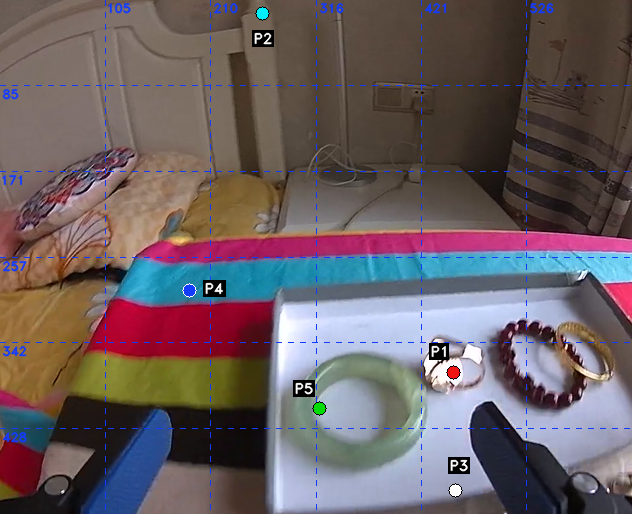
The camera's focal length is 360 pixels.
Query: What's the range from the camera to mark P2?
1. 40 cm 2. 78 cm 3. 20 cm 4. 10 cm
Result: 2
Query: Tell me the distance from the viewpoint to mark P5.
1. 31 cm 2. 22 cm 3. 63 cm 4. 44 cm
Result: 2
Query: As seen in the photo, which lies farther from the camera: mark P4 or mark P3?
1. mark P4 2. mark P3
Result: 1
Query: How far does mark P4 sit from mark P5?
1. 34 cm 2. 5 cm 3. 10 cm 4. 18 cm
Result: 4
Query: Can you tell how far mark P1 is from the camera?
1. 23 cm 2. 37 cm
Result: 1
